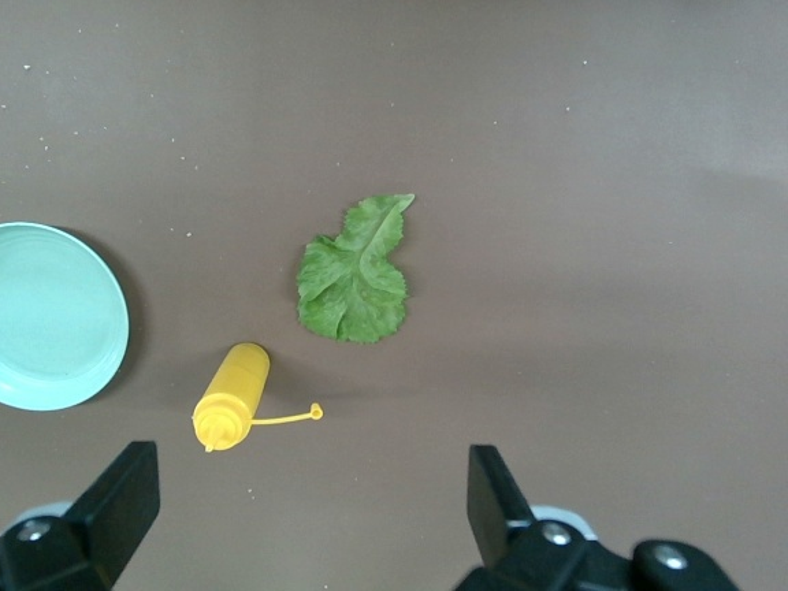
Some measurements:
Q: How far ahead along the tool axis is the leaf from the TCP? In centimetres, please.
A: 38.3 cm
Q: How far does the TCP still need to travel forward to reach the level of the yellow squeeze bottle? In centimetres, please.
A: 25.0 cm
Q: In the left-right direction, how far is the yellow squeeze bottle from the fingers? In centimetres, please.
A: 9.1 cm to the left
Q: How far apart sideways are the gripper tips and the leaf, and in what direction? In centimetres, please.
A: 1.3 cm to the right
